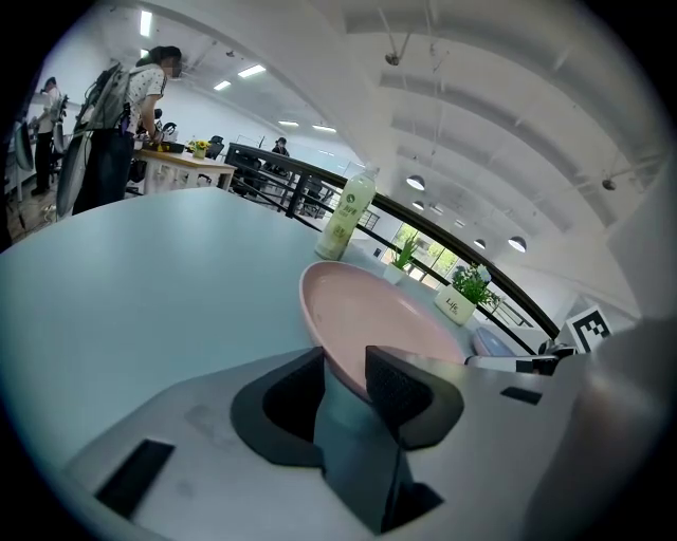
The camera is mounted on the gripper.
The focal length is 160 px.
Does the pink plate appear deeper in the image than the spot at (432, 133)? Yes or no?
No.
